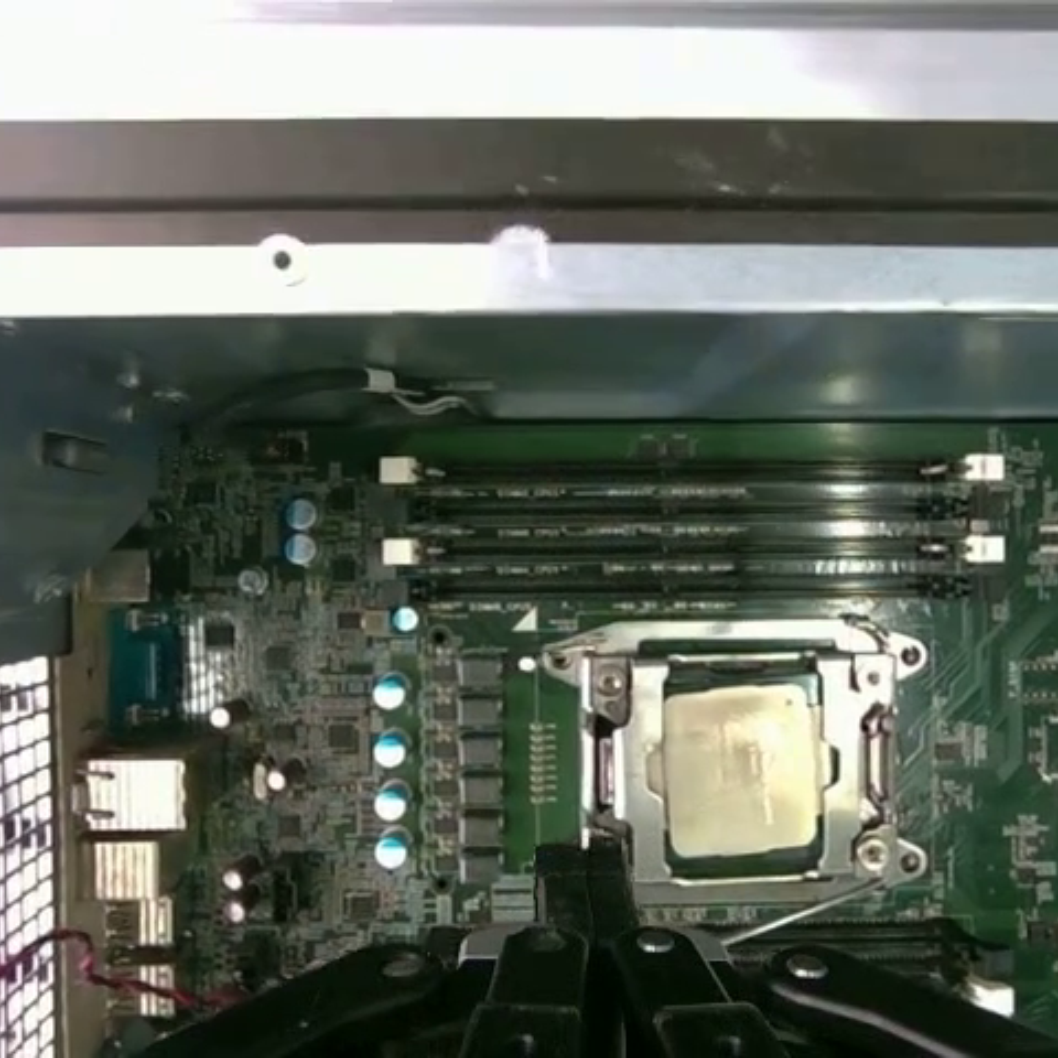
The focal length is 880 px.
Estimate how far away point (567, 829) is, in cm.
23.2
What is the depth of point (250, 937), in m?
0.230
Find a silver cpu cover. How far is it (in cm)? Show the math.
Position in the image: (741, 754)
Opposite edges: (733, 622), (733, 902)
Size in pixels = 902 − 622 = 280 px
Actual size ≈ 7.4 cm
Depth = focal length × actual size ÷ size in pixels = 880 × 7.4 ÷ 280 = 23.3 cm
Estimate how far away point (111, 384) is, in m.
0.158
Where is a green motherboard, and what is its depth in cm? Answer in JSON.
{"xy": [384, 611], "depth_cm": 22.8}
